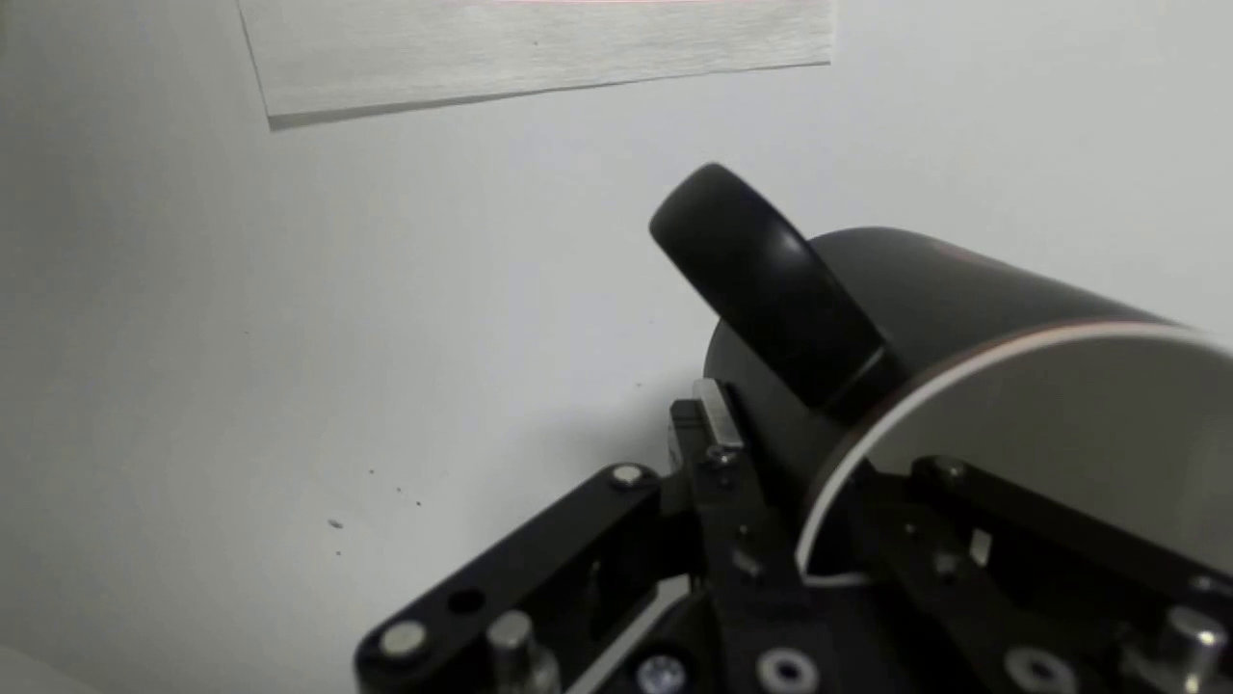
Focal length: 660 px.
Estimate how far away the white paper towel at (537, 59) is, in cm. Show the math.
Real span ≈ 19.8 cm
Edges: (254, 59), (829, 59)
Span in pixels = 829 - 254 = 575 px
Distance = focal length × real span / span in pixels = 660 × 19.8 / 575 = 22.7 cm
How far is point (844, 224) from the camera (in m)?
0.244
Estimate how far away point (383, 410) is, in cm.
28.0
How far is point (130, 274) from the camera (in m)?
0.262
